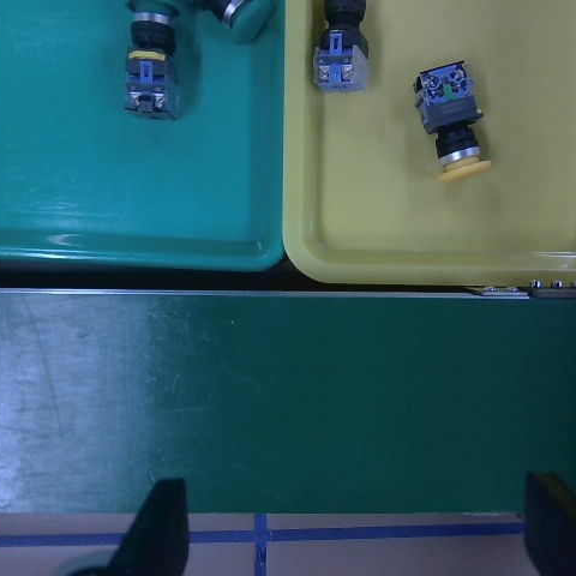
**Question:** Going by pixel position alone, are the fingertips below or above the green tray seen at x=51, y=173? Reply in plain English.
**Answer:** The fingertips appear below the green tray seen at x=51, y=173 in the frame.

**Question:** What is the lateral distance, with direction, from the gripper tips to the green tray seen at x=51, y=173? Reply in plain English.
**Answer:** I need to move sideways to line up with the green tray seen at x=51, y=173, and the move is 206 millimetres to the left.

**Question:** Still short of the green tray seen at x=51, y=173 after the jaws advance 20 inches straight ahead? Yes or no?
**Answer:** no

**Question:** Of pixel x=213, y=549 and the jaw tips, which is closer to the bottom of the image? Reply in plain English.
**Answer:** Pixel x=213, y=549 is closer to the bottom edge than the jaw tips.

